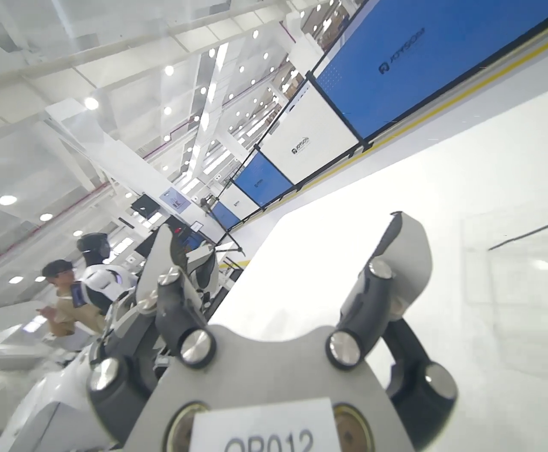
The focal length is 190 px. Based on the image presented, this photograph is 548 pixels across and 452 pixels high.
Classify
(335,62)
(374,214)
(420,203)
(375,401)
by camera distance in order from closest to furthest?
(375,401), (420,203), (374,214), (335,62)

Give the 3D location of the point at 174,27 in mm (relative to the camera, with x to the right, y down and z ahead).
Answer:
(-2003, -3284, 3384)

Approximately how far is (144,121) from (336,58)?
455.4 centimetres

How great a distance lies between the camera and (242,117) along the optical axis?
570.4cm

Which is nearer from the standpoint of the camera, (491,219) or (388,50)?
(491,219)

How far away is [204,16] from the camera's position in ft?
11.716

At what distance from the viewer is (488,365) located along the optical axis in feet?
0.479

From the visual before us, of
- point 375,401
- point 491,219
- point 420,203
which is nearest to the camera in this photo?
point 375,401

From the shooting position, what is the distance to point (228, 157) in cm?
599.8

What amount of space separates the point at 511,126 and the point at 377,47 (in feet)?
5.931

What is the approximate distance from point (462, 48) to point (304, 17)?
4959 mm

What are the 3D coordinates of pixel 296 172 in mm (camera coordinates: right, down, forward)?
(144, -623, 3020)

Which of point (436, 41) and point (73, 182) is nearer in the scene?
point (436, 41)

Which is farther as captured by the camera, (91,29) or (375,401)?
(91,29)

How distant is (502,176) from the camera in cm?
23.6

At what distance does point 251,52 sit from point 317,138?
4.532 meters

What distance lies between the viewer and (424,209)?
0.955 ft

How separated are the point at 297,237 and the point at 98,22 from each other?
4406mm

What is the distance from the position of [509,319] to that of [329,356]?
20.2 cm

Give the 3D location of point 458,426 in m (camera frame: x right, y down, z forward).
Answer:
(0.125, 0.156, 0.137)

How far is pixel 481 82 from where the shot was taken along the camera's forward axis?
1465 millimetres

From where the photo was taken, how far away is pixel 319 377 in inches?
1.97

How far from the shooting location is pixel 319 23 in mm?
4532
